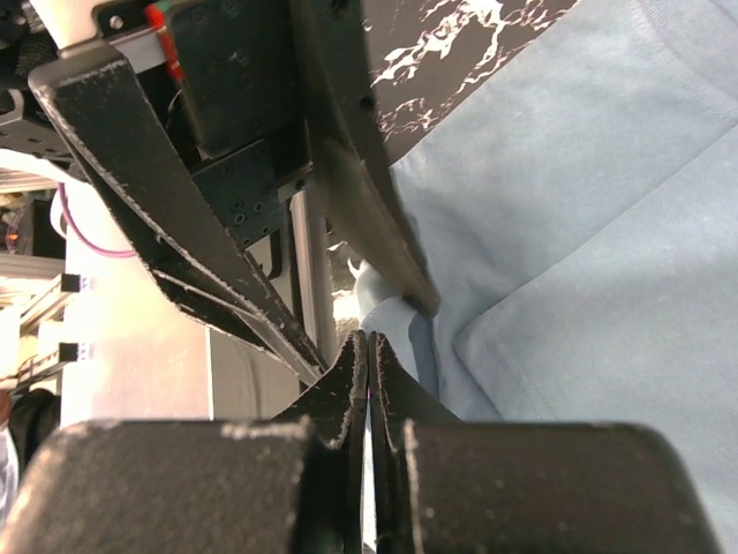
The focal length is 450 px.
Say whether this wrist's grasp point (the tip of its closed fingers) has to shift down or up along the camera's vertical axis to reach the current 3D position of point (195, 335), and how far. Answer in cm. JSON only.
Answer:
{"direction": "down", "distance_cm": 3.3}

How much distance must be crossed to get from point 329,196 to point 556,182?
11.5cm

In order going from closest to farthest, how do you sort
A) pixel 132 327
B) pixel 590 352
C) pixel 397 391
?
pixel 397 391
pixel 590 352
pixel 132 327

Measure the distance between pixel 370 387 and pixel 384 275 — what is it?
9.8 cm

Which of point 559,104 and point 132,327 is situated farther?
point 132,327

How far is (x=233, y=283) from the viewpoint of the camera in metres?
0.141

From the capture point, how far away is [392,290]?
197 millimetres

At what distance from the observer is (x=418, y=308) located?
0.613ft

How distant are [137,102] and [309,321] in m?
0.234

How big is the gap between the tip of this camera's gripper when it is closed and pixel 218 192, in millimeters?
79

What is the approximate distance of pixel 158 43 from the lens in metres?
0.127

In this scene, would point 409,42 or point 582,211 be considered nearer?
point 582,211

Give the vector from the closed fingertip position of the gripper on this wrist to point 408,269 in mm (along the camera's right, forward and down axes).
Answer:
(15, 25, -24)

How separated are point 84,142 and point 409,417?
4.08 inches

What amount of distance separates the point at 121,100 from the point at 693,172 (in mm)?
210

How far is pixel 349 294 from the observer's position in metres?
0.313

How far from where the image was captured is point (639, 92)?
0.667 feet

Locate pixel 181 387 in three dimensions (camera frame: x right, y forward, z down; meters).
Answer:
(-0.195, 0.455, 0.107)

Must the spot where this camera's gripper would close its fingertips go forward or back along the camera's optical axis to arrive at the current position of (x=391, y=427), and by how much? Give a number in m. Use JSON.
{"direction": "back", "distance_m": 0.075}

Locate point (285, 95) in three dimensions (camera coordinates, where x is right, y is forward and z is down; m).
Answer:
(-0.032, 0.162, -0.067)

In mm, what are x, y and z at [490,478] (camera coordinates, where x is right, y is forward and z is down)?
(8, 32, 14)

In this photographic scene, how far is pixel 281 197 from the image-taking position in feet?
0.659

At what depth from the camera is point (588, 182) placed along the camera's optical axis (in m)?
0.214

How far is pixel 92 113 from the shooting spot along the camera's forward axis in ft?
0.363

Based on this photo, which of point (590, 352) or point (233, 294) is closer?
point (233, 294)

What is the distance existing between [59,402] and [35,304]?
0.183 m

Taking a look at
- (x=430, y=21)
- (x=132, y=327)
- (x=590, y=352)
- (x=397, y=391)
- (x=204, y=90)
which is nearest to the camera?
(x=397, y=391)
